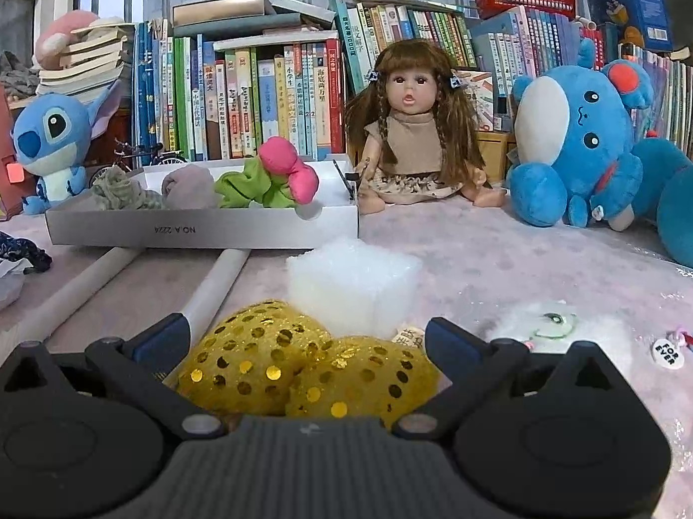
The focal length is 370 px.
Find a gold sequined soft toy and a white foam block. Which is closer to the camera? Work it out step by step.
Gold sequined soft toy: pixel (306, 367), depth: about 14.8 cm
White foam block: pixel (353, 284), depth: about 19.0 cm
Depths: 14.8 < 19.0
Closer to the camera: gold sequined soft toy
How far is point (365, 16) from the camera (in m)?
0.549
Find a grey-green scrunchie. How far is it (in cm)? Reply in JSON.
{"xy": [121, 192], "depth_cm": 30.6}
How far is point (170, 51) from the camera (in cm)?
53.2
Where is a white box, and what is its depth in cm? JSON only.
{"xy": [201, 227], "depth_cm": 28.8}
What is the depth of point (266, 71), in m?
0.574
